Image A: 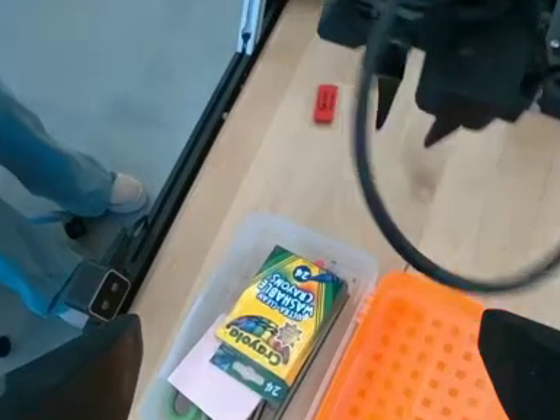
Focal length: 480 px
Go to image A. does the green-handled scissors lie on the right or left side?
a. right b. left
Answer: b
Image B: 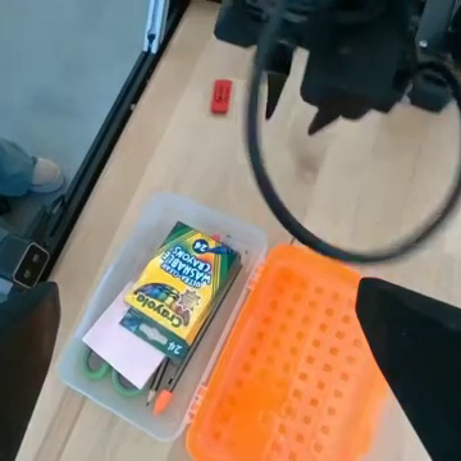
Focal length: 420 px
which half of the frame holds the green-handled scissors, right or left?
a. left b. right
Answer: a
